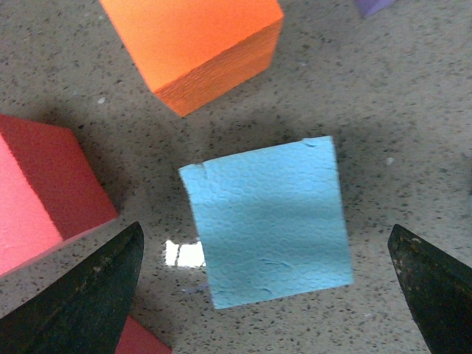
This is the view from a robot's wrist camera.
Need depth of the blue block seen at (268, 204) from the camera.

Around 111mm.

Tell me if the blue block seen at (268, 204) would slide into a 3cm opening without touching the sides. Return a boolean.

false

